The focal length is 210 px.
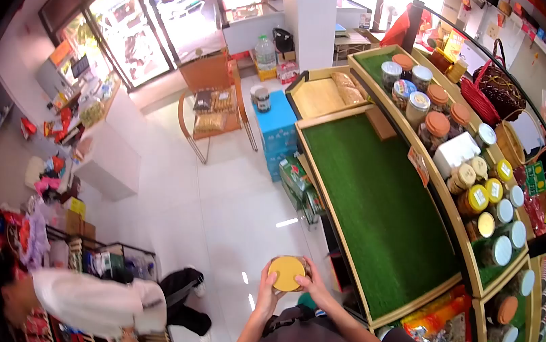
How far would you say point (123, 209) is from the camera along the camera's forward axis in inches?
73.02

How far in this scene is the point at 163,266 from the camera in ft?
5.012

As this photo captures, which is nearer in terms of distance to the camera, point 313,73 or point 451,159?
point 451,159

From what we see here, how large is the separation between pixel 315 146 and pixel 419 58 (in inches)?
32.07

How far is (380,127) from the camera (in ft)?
3.722

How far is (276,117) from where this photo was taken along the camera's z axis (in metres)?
1.317

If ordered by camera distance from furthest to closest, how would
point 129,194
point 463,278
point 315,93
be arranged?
point 129,194
point 315,93
point 463,278

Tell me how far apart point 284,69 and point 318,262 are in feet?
7.155

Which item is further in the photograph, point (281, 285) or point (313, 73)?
point (313, 73)

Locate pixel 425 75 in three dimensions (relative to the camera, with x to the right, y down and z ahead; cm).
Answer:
(59.3, -39.3, 59.6)

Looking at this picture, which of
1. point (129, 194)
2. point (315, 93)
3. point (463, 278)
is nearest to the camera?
point (463, 278)

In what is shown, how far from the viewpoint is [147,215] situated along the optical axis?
1834 mm

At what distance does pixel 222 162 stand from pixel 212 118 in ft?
1.784

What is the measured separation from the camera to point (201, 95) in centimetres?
166.0

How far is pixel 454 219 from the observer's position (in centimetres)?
49.1

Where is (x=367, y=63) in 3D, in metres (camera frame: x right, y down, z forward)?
(0.435, -0.517, 0.817)

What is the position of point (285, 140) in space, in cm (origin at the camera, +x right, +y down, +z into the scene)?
(8.4, -20.8, 141.7)

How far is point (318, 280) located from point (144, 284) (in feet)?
2.448

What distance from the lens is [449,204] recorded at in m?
0.510

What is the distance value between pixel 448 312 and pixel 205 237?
5.915ft

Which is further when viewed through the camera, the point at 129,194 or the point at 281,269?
the point at 129,194

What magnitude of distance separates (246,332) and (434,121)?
33.17 inches

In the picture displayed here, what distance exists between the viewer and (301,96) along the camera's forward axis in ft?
4.956
